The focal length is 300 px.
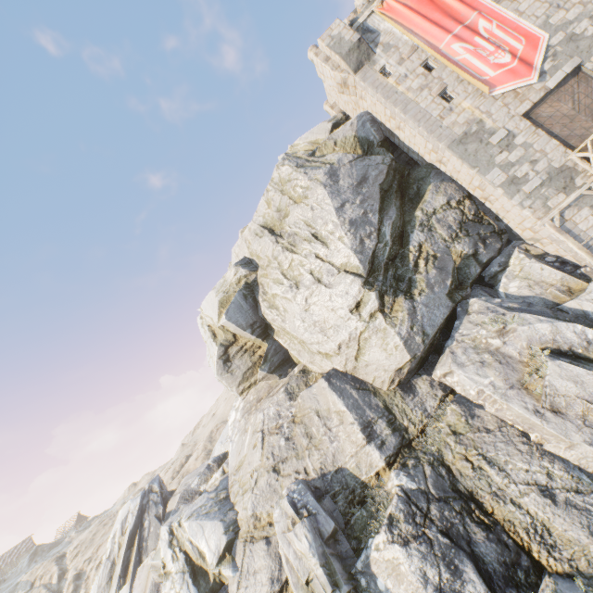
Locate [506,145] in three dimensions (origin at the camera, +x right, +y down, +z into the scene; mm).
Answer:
(9539, -6844, 13477)

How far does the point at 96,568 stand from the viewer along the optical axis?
2622 centimetres

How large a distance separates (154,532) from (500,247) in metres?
25.4

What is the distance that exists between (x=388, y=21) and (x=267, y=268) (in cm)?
1469

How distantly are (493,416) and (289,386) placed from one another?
1020 cm

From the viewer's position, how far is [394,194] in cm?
1630

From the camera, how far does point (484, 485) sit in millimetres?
10234

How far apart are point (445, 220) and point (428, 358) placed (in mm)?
6987

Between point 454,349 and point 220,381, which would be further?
point 220,381

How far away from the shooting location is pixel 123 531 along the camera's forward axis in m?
19.8

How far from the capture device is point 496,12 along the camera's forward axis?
14055 millimetres

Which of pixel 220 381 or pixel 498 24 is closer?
pixel 498 24

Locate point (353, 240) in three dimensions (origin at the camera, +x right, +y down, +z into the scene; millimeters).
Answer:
(2791, -2746, 14523)

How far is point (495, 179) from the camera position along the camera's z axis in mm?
13484

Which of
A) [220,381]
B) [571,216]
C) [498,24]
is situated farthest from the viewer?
[220,381]

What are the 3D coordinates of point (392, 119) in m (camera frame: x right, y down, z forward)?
(5.21, -9.64, 16.11)

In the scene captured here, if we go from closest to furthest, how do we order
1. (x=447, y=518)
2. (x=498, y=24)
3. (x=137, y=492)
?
1. (x=447, y=518)
2. (x=498, y=24)
3. (x=137, y=492)

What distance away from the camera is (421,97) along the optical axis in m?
14.8

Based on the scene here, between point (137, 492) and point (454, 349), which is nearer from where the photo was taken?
point (454, 349)

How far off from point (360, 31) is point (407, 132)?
600cm

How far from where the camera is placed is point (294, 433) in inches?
606

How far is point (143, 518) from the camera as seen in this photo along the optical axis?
19.4 m

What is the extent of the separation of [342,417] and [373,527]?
419cm
